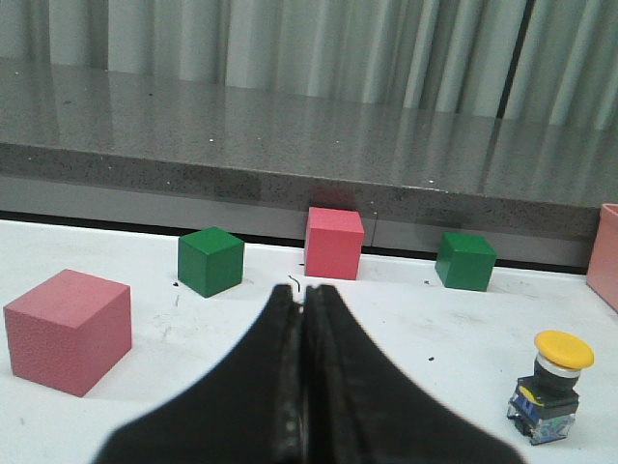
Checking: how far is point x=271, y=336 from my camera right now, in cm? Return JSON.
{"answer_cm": 8.8}
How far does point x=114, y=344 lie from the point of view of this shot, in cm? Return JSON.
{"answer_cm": 35.9}
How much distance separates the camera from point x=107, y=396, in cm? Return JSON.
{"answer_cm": 33.7}
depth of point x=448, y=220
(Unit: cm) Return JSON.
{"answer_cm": 57.8}
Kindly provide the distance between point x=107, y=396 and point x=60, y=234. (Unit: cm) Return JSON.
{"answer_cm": 27.8}
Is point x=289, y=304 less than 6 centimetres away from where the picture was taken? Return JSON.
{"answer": false}
